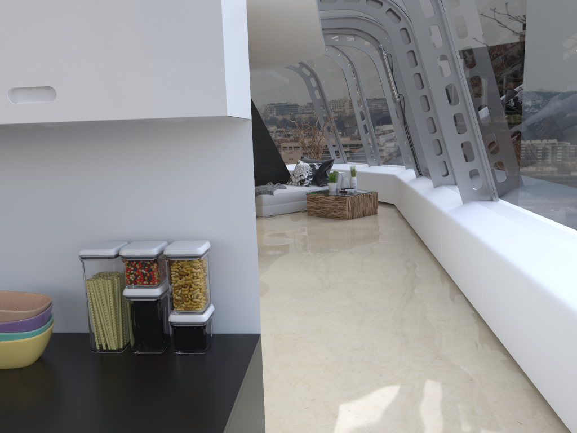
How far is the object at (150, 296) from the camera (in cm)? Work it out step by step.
Endpoints: (86, 296), (210, 296)
True span ≈ 36.8 cm
Apparent span = 210 - 86 = 124 px
Focal length ≈ 500 px
Depth = focal length * true span / apparent span = 500 * 36.8 / 124 = 148.4 cm
